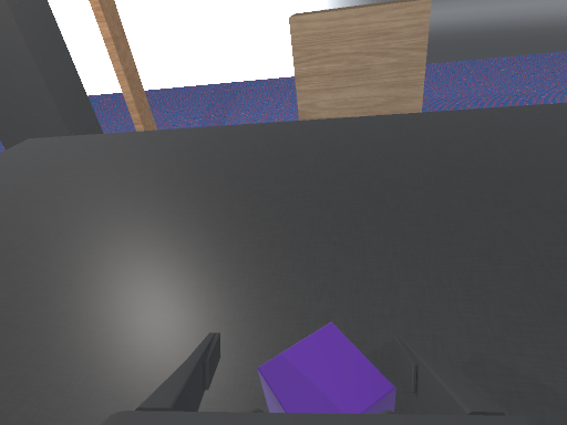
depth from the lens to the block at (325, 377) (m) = 0.16
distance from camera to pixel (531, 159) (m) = 0.38
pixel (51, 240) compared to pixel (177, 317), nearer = pixel (177, 317)
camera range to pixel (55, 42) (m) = 1.31
